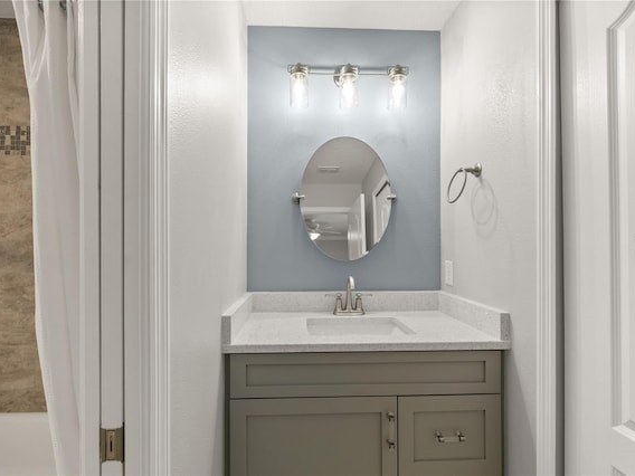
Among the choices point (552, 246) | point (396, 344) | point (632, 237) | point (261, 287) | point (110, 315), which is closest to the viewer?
point (110, 315)

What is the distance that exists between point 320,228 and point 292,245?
6.7 inches

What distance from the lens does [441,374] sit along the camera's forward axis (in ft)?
5.26

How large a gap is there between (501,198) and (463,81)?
677 millimetres

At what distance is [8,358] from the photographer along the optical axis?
1.61 meters

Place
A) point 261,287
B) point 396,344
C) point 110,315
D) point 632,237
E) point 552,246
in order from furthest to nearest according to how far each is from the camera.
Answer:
1. point 261,287
2. point 396,344
3. point 552,246
4. point 632,237
5. point 110,315

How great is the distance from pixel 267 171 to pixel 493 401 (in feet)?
4.84

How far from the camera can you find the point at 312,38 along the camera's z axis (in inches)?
90.0

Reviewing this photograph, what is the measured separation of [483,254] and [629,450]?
838mm

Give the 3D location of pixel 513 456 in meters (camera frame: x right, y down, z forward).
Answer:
(0.70, 0.78, 1.54)

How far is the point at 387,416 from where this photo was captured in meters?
1.59

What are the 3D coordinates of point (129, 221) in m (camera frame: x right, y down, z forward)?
(-0.35, -0.03, 0.81)

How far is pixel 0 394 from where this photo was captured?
5.29 ft

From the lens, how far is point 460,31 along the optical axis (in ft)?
6.68

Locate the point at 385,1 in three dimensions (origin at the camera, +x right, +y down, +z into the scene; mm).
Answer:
(323, -1131, 2065)

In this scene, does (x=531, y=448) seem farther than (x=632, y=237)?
Yes

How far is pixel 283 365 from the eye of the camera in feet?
5.20

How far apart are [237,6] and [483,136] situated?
1.21m

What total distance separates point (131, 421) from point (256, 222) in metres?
1.50

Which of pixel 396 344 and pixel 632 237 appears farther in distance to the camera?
pixel 396 344

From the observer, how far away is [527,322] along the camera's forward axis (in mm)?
1422

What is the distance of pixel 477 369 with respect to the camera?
5.28ft
